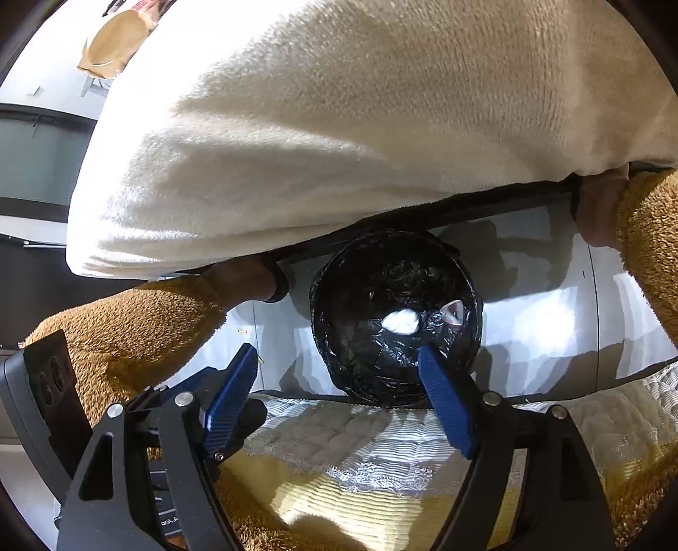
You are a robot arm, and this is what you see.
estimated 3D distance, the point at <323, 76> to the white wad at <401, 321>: 42.3 centimeters
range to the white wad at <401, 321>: 44.6 centimeters
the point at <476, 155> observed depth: 10.2 centimeters
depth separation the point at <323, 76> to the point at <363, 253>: 34.1 centimeters
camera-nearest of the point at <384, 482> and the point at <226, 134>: the point at <226, 134>
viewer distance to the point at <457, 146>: 9.6 centimeters
